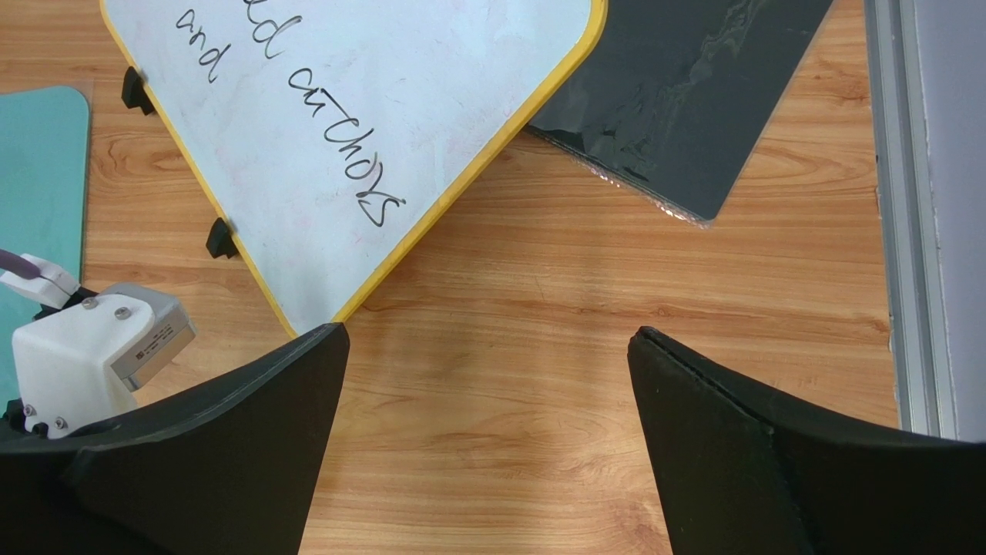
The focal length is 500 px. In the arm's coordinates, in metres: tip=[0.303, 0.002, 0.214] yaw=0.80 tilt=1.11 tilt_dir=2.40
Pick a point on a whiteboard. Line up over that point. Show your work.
Whiteboard: at (483, 77)
Where the gripper would land: (510, 365)
Error right in the image ≈ -0.005 m
Error up in the image ≈ 0.124 m
Image right, in the arm's axes = (cos(yaw), sin(yaw)) = (cos(0.80), sin(0.80)) = (0.697, 0.717)
Image up, in the arm's axes = (-sin(yaw), cos(yaw)) = (-0.717, 0.697)
Move = error right × image right + error up × image up = -0.005 × (0.697, 0.717) + 0.124 × (-0.717, 0.697) = (-0.092, 0.083) m
Target = tip + move = (0.303, 0.002) + (-0.092, 0.083) = (0.211, 0.085) m
Distance to move = √((-0.092)² + 0.083²) = 0.124 m
Lined up before the move (within 0.02 m)? 0.124 ≥ 0.02, so no
